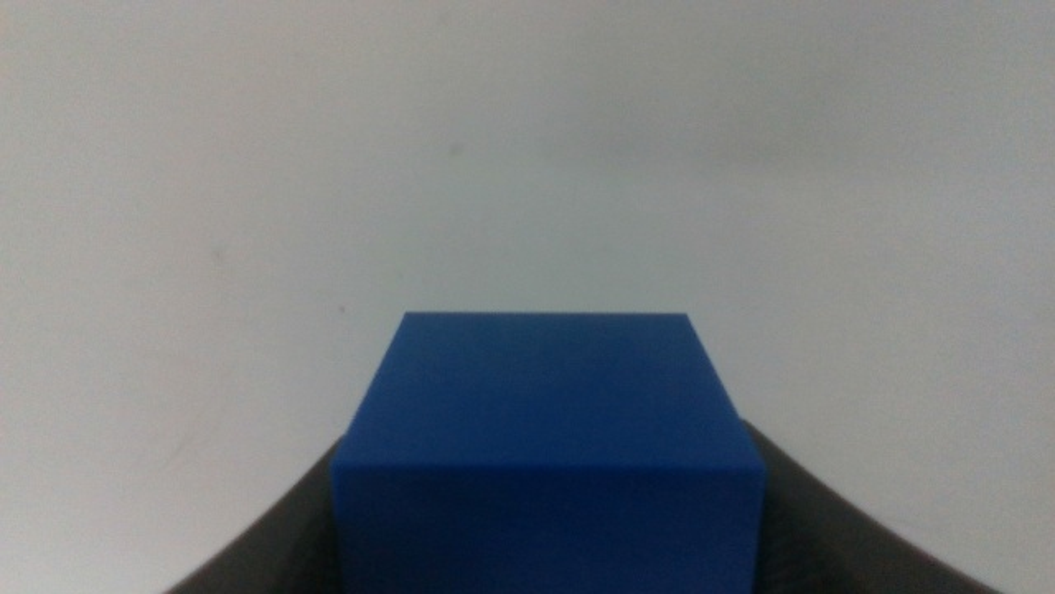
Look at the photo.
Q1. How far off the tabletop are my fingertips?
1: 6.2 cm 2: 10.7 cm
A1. 2

